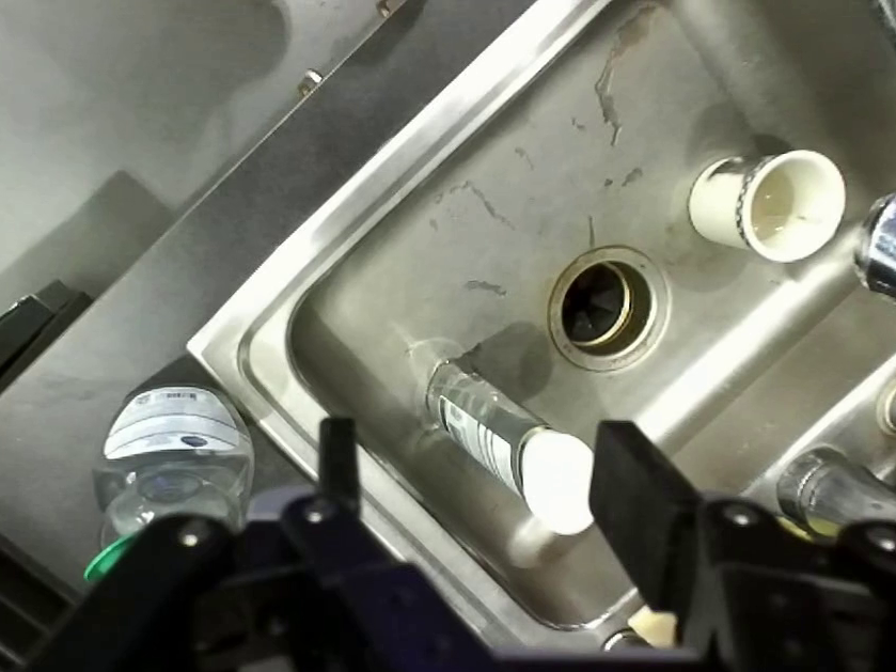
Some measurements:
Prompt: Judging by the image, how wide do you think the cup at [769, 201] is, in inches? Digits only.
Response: 3.2

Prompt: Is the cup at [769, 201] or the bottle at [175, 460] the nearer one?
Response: bottle

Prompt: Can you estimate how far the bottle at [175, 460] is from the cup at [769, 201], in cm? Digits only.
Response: 52.4

